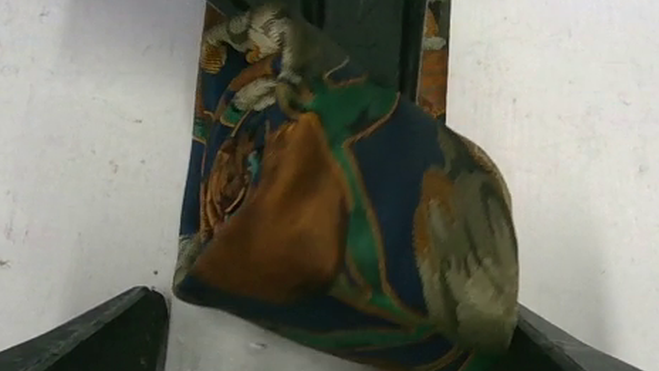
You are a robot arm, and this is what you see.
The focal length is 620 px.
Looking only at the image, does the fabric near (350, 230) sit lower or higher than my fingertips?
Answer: higher
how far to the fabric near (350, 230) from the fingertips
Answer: approx. 0.053 m
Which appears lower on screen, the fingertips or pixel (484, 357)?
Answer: pixel (484, 357)
